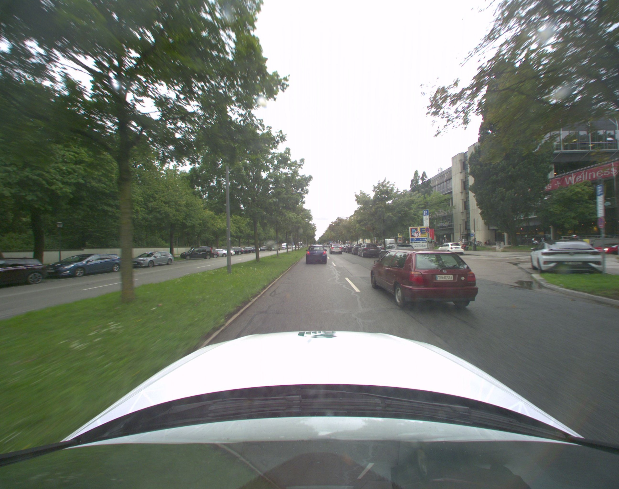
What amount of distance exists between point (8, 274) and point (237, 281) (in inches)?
506

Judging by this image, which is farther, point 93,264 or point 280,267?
point 93,264

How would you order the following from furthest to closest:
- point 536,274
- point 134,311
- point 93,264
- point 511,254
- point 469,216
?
point 469,216 → point 511,254 → point 93,264 → point 536,274 → point 134,311

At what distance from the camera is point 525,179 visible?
91.3 feet

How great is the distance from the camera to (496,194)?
2812 cm

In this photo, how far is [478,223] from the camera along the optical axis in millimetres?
45468

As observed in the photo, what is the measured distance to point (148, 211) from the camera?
2323 centimetres

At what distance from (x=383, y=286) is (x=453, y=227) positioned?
57.3m

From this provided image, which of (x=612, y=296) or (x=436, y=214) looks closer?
(x=612, y=296)

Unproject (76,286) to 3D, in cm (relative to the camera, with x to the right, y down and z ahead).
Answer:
(-1091, 199, 1064)

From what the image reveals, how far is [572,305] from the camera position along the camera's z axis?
5666 millimetres

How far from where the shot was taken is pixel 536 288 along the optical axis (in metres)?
7.90

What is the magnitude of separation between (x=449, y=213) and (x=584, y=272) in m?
45.8

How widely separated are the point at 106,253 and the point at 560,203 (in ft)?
195

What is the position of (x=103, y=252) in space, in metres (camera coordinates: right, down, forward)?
(-30.91, 1.28, 34.09)

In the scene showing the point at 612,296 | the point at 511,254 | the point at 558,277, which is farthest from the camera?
the point at 511,254

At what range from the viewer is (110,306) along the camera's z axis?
470 centimetres

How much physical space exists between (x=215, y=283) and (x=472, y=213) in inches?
2117

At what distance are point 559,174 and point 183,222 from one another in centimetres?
5155

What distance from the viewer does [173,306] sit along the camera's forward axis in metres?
4.67

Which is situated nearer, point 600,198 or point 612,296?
point 612,296

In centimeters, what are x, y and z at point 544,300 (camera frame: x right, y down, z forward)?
(609, 151, 613)

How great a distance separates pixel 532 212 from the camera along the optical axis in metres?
30.8
